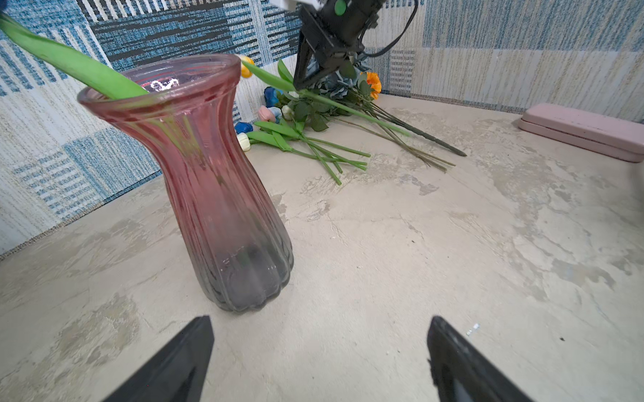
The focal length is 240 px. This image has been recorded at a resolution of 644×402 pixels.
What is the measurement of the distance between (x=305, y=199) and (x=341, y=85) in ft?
0.964

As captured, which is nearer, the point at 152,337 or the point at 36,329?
the point at 152,337

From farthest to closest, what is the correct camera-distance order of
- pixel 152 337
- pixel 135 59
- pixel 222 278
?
pixel 135 59 > pixel 152 337 > pixel 222 278

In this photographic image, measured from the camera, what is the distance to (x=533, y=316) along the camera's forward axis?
23.1 centimetres

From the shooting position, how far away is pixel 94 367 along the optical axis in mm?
241

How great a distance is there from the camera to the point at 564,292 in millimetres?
243

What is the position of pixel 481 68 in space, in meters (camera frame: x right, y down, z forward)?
(0.366, -0.284, 0.552)

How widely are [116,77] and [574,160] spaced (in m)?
0.568

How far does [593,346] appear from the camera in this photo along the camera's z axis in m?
0.210

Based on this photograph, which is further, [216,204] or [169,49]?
[169,49]

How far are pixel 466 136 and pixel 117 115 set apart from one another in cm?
51.9

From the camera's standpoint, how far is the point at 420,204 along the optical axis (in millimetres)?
350

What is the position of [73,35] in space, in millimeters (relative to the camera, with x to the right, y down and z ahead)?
(-399, -248, 370)

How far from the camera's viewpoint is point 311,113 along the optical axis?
0.539m

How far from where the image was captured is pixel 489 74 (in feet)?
1.800

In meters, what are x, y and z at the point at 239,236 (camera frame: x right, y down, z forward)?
(-0.073, 0.028, 0.212)

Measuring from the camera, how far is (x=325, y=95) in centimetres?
54.3

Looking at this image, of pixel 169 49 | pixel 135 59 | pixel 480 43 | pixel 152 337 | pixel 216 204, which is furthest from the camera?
pixel 480 43

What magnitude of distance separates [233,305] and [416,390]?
178 millimetres

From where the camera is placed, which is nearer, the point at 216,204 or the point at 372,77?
the point at 216,204

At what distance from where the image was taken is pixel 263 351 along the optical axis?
0.235m

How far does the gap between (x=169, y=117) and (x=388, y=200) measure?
29.7 cm

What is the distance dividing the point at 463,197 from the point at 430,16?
456 mm
